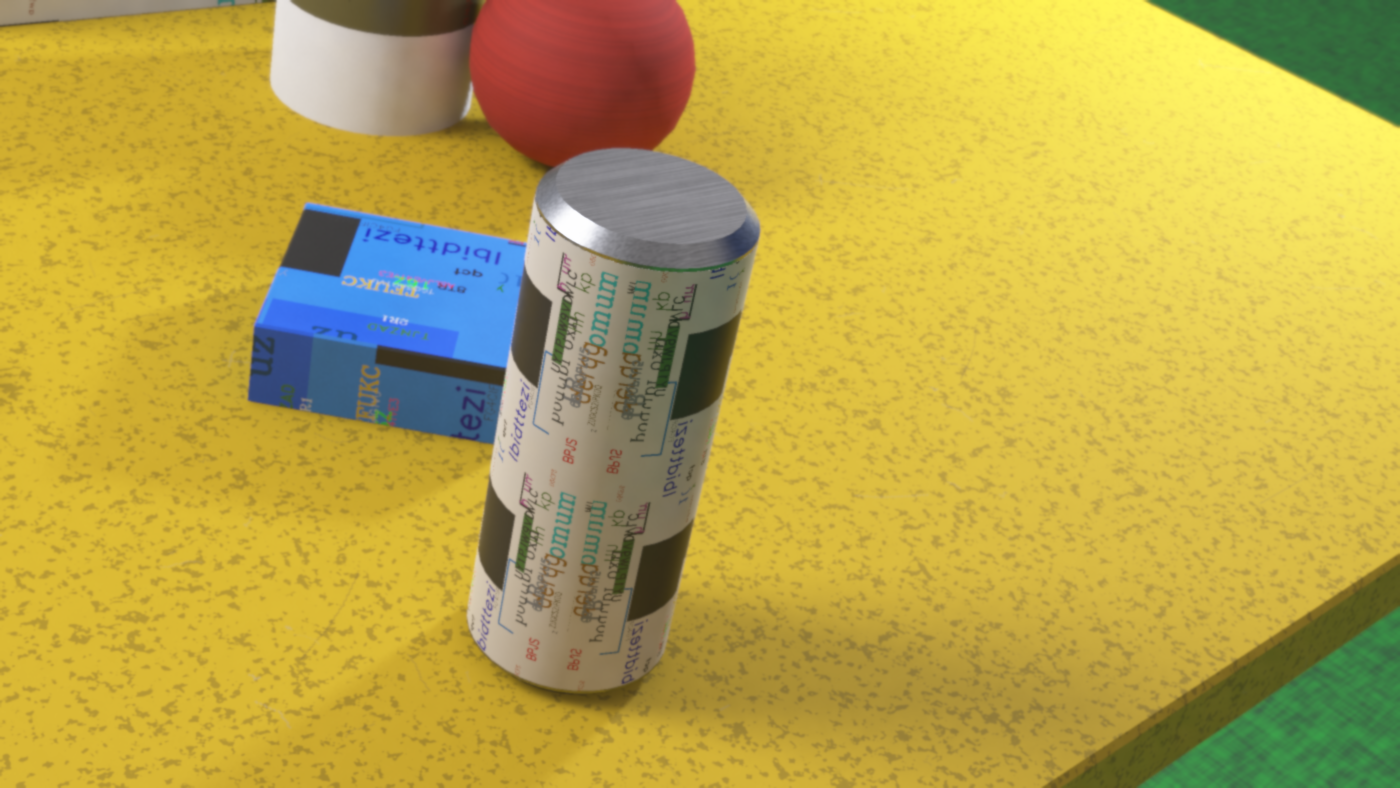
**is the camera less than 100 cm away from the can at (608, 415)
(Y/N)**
Y

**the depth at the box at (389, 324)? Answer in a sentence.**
It's about 62.6 cm away.

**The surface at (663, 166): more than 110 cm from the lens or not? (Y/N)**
N

